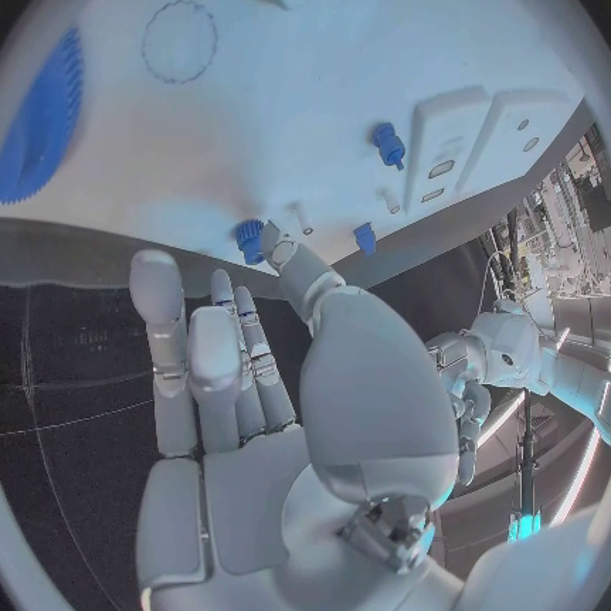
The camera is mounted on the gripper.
Can you tell how far the surface at 203,244 is from the camera? Give it in centimeters. No need to be exact. Number only.
Answer:
13
how far away is the surface at 410,230 from the camera in this shot
Give it in centimeters. No need to be exact. Number only.
Answer:
25
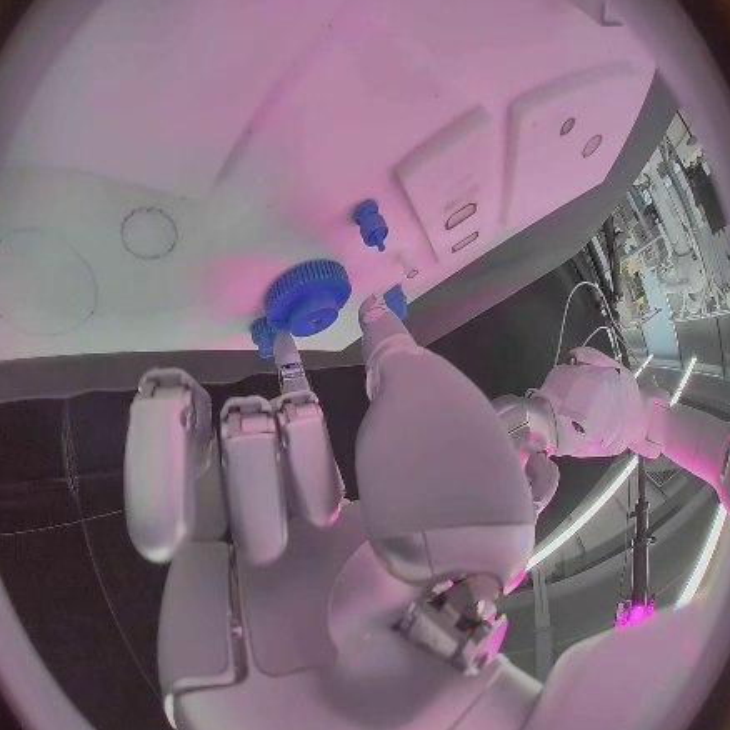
Can you tell how far the surface at 365,180 is from the camera? Give it in centimeters. No need to be exact. Number only.
Answer:
9
how far away is the surface at 437,244 from the camera in this shot
Give it in centimeters. No need to be exact. Number only.
Answer:
15
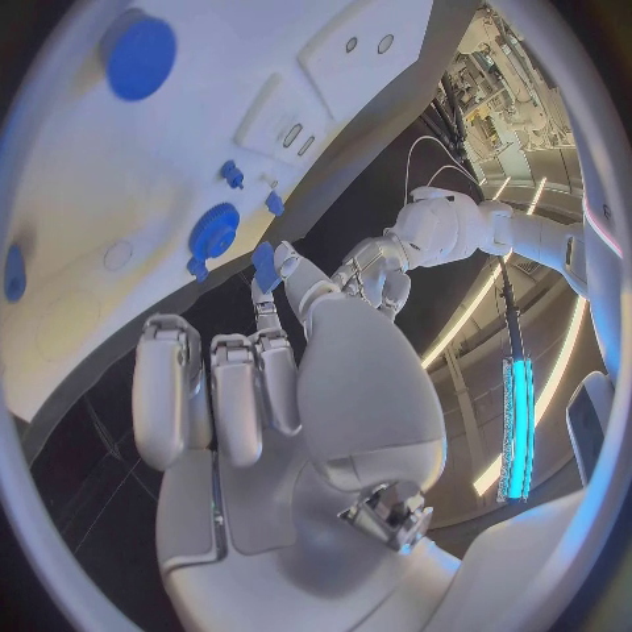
Can you tell how far the surface at 173,283 is from the camera? Give it in centimeters. No need to be exact. Number only.
Answer:
17
how far away is the surface at 456,289 from the camera in this shot
Give it in centimeters. No need to be exact. Number only.
Answer:
104
